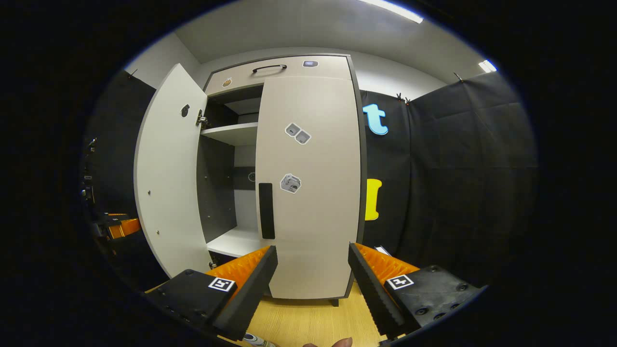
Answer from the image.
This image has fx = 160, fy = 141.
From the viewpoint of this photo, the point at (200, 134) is 40.9 cm away.
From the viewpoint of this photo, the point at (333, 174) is 35.9 cm away.
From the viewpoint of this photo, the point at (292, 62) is 37.7 cm away.
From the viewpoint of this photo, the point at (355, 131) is 35.7 cm away.
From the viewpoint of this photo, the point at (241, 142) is 61.4 cm away.
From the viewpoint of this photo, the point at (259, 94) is 45.1 cm away.
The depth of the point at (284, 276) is 36.3 cm.
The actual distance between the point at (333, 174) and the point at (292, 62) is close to 44.0 cm.
